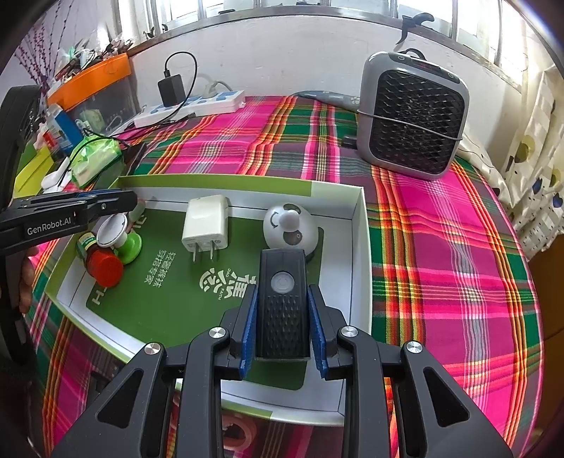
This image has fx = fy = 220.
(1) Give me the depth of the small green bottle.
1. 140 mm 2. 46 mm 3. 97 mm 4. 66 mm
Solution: 1. 140 mm
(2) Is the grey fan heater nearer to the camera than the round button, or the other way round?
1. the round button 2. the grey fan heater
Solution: 1. the round button
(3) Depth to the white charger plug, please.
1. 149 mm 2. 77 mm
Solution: 1. 149 mm
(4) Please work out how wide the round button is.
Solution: 13 mm
